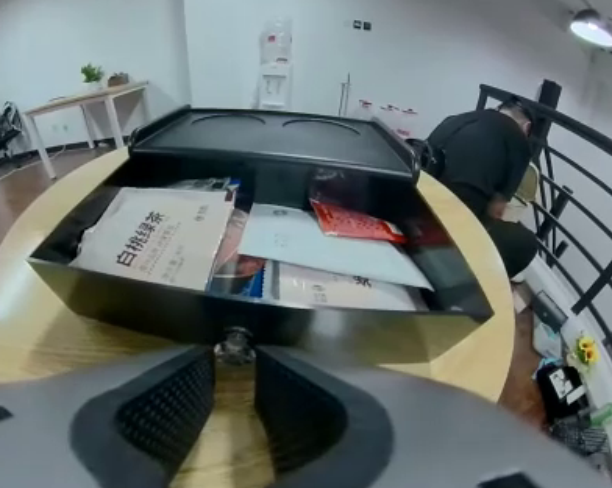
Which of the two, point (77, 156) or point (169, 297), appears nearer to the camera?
point (169, 297)

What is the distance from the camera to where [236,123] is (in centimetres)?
21.4

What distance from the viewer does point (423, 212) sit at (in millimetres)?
165

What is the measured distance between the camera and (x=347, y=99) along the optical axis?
101.25 inches

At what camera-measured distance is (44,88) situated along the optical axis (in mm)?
1347

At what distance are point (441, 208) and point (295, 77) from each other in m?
2.681

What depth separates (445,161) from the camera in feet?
3.234

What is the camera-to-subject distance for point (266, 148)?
0.573 ft

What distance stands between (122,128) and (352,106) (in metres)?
2.831

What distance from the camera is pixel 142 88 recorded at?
189.5 centimetres

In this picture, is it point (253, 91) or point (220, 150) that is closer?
point (220, 150)

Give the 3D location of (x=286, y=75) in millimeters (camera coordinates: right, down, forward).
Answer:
(-101, -1640, 2017)

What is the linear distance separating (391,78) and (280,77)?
4.558 ft

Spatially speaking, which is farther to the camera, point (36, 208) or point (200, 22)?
point (200, 22)

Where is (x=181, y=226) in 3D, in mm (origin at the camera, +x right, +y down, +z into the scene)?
(-76, -10, 132)

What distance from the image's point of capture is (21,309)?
8.5 cm

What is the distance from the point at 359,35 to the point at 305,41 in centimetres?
62.2
